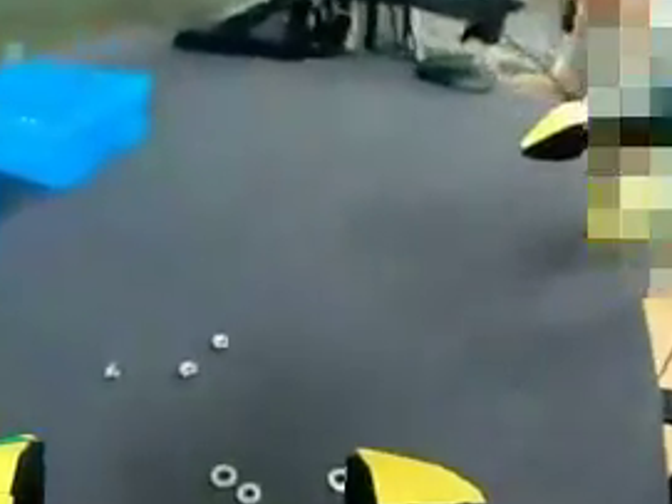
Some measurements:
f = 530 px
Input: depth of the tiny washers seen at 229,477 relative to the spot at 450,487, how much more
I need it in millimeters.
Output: 99 mm.
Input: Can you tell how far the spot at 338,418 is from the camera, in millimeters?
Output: 221 mm.
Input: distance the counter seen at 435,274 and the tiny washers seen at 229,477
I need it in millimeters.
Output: 172 mm.
